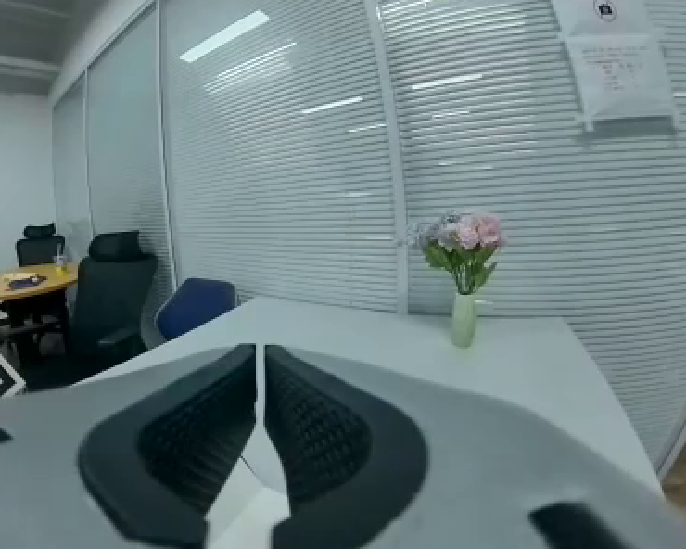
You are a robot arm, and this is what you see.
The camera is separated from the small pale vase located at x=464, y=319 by 0.681 meters.
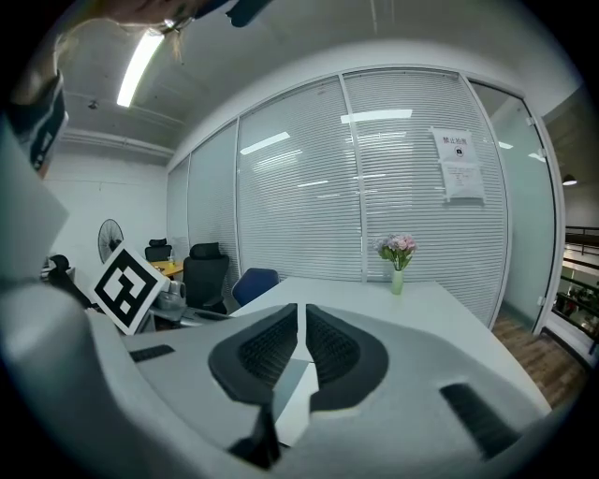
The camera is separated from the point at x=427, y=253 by 0.694 meters.
